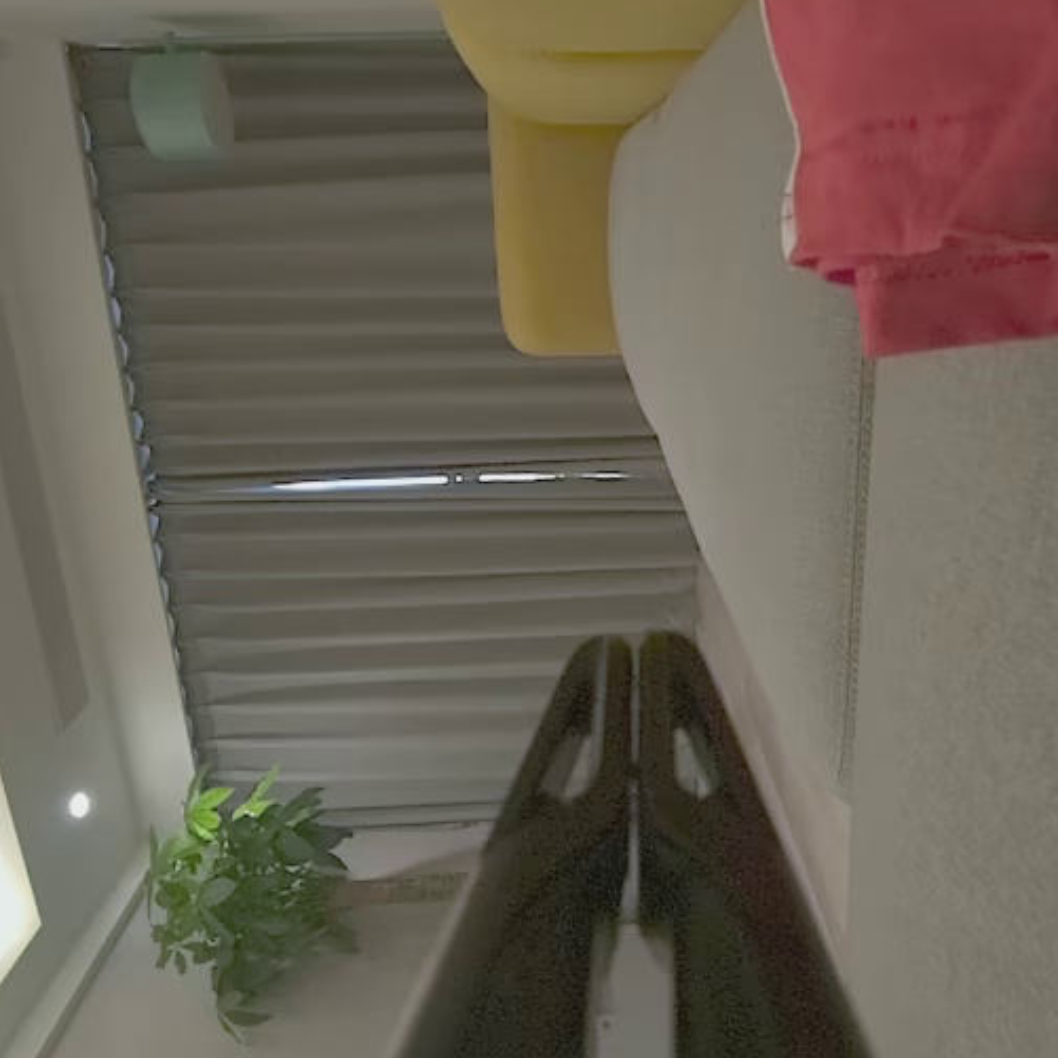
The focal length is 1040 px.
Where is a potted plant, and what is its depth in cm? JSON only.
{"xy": [243, 873], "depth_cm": 332.2}
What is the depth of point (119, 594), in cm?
377.7
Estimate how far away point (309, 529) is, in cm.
381.5
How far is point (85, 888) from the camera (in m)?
3.690
